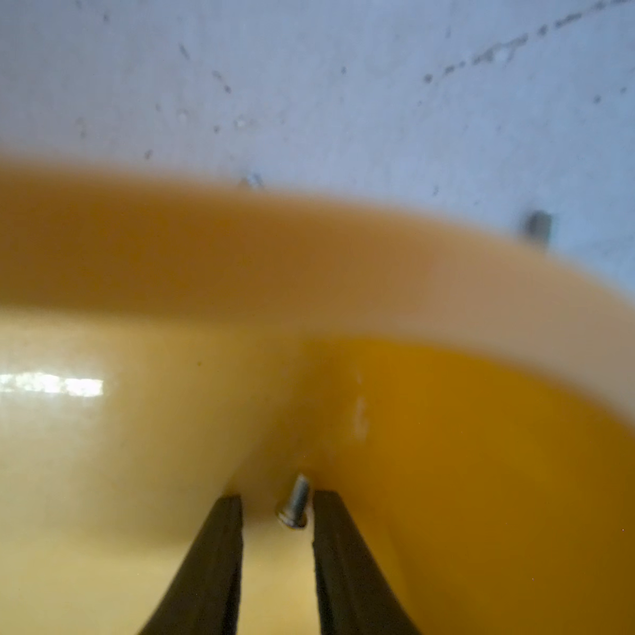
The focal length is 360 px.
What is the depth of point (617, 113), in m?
0.087
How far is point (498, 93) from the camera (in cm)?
8.1
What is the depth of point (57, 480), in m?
0.084
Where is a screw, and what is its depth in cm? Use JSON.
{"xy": [293, 512], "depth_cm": 9.4}
